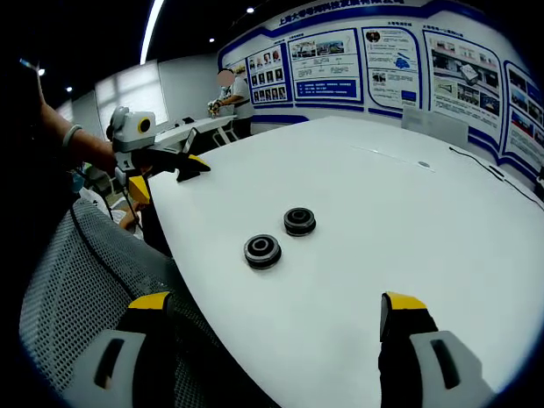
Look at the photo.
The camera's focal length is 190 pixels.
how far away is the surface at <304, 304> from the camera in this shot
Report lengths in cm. 16.1 centimetres
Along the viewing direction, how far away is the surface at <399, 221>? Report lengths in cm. 23.6 centimetres
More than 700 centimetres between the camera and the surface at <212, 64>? no
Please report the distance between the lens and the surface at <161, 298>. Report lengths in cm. 9.0 centimetres
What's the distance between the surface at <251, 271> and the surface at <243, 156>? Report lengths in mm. 426 millimetres
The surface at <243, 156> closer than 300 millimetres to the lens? no
